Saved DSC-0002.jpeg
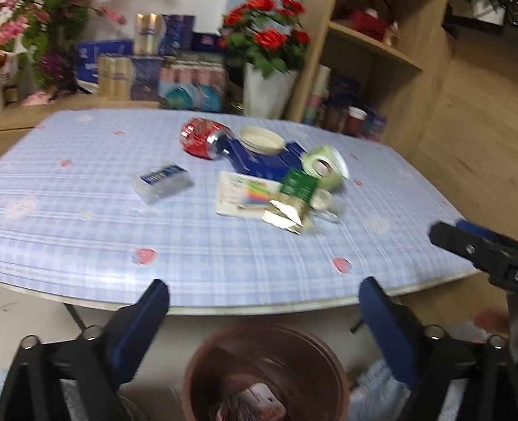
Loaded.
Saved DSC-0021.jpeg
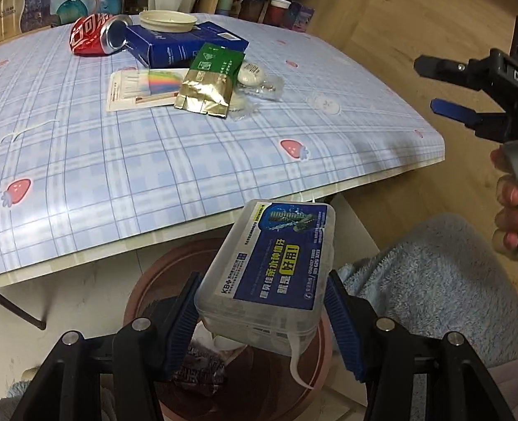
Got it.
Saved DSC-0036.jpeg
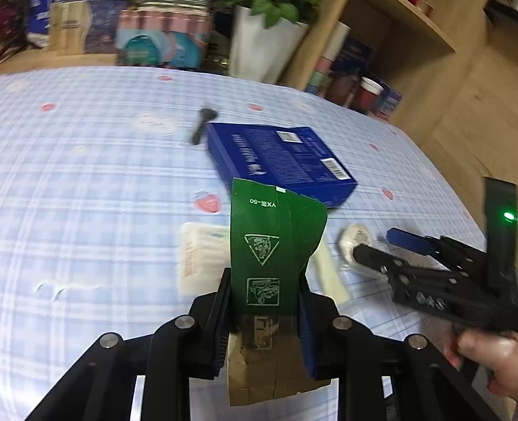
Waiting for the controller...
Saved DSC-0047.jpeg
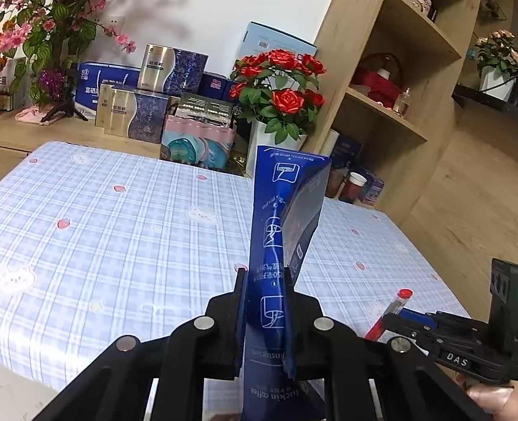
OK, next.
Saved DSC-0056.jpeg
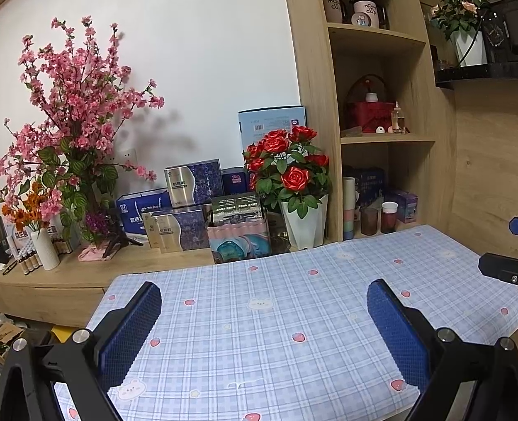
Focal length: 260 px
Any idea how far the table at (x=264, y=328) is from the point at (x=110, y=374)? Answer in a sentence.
The point at (x=110, y=374) lies at a distance from the table at (x=264, y=328) of about 511 millimetres.
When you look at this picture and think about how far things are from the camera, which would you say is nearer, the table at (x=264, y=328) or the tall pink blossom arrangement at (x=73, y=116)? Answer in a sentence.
When the table at (x=264, y=328) and the tall pink blossom arrangement at (x=73, y=116) are compared by distance to the camera, the closer is the table.
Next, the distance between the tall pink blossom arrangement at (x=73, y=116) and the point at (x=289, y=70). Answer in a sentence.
The segment joining the tall pink blossom arrangement at (x=73, y=116) and the point at (x=289, y=70) has a length of 897 millimetres.
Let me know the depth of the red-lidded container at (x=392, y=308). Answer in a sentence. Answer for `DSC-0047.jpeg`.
Relative to the camera, the red-lidded container at (x=392, y=308) sits at a depth of 236 millimetres.
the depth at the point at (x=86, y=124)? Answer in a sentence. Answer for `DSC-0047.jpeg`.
The camera is separated from the point at (x=86, y=124) by 759 millimetres.
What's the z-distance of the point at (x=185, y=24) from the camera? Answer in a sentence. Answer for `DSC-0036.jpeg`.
Relative to the camera, the point at (x=185, y=24) sits at a depth of 396 millimetres.
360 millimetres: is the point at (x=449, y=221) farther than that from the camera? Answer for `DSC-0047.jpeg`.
Yes.
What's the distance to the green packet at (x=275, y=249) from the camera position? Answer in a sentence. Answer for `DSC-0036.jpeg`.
The range from the camera to the green packet at (x=275, y=249) is 110 millimetres.
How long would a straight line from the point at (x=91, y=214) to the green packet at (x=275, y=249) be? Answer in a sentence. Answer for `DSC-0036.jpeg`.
The direct distance between the point at (x=91, y=214) and the green packet at (x=275, y=249) works out to 182 millimetres.
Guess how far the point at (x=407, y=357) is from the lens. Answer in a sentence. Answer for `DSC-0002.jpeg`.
Along the camera's viewing axis, the point at (x=407, y=357) is 64 millimetres out.
